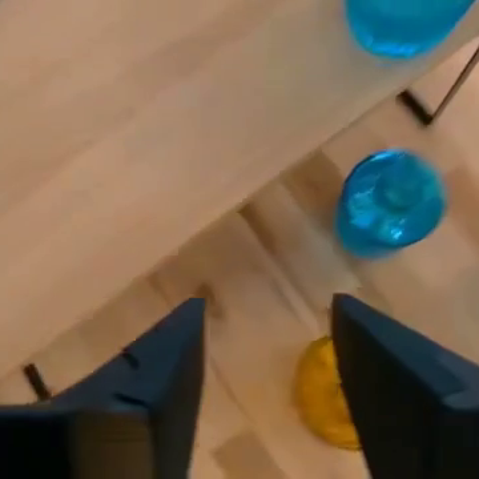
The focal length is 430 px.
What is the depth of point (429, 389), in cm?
6.3
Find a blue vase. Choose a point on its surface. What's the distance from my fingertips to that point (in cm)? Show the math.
Where the fingertips would meet: at (271, 313), depth ≈ 10.9 cm
Blue vase: at (390, 210), depth ≈ 26.0 cm
Forward = object depth − fingertip depth = 26.0 − 10.9 = 15.1 cm
Right of the fingertips ≈ 8.6 cm
Down from the fingertips ≈ -3.6 cm
Straight-line distance = √(forward² + right² + down²) = √(15.1² + 8.6² + (-3.6)²) = 17.7 cm
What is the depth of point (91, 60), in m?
0.250
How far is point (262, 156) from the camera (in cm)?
22.3
